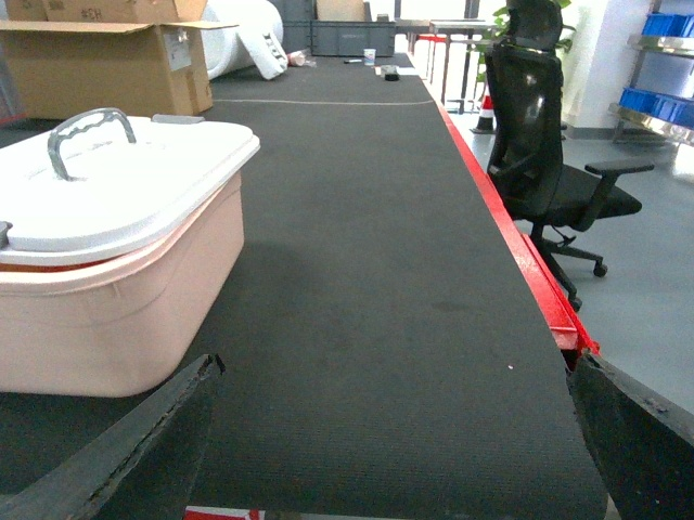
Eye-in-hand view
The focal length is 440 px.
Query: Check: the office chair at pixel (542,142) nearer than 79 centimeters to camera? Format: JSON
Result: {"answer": false}
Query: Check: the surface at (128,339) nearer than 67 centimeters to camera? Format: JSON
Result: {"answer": true}
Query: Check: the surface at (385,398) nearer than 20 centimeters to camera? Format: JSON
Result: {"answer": false}
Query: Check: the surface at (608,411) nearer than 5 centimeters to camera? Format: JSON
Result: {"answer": false}
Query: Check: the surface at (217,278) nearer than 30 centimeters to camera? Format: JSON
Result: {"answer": false}
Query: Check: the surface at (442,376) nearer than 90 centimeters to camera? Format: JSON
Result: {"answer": true}
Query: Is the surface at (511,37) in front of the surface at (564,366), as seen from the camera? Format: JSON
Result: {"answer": false}
